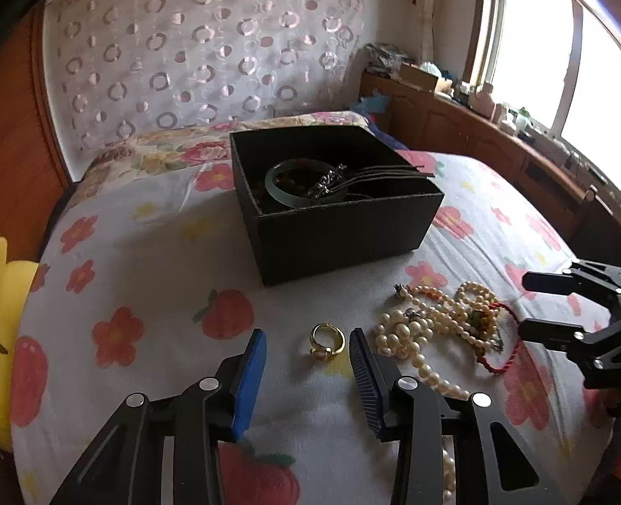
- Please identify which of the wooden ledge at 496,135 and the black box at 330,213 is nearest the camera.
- Going with the black box.
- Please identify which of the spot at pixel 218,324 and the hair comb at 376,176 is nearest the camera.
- Going with the spot at pixel 218,324.
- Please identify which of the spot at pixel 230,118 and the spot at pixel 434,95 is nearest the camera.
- Going with the spot at pixel 434,95.
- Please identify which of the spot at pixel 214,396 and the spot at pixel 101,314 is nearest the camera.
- Going with the spot at pixel 214,396.
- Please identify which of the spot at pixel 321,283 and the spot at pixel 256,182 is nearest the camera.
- Going with the spot at pixel 321,283.
